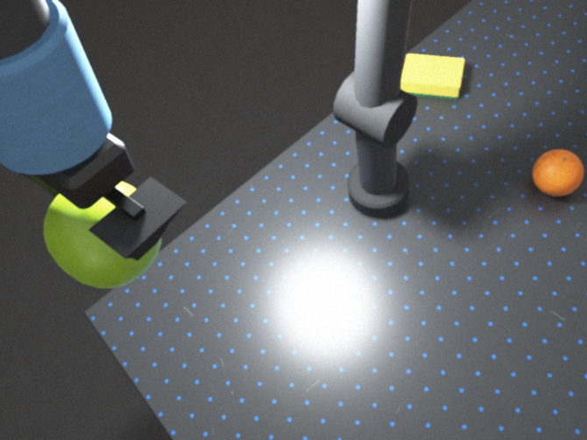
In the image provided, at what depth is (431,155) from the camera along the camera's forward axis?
0.820 metres

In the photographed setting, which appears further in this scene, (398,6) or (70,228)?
(398,6)

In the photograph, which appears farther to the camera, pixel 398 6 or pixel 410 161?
pixel 410 161

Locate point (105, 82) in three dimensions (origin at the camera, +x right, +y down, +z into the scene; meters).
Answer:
(-0.720, -0.528, 2.091)

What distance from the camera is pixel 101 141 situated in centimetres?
30.5

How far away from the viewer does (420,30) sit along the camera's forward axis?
6.451ft

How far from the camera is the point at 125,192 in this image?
0.379 meters

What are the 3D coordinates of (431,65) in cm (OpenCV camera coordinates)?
(22.1, -24.8, 86.1)

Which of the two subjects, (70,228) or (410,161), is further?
(410,161)

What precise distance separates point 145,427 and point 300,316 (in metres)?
0.918

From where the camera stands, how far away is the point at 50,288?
5.555ft

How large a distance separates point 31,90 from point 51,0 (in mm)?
49

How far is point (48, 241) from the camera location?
1.222 ft

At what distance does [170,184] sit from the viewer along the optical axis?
5.940ft

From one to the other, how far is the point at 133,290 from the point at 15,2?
1.980ft

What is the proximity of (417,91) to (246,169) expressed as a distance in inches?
38.96

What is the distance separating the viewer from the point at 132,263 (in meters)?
0.376
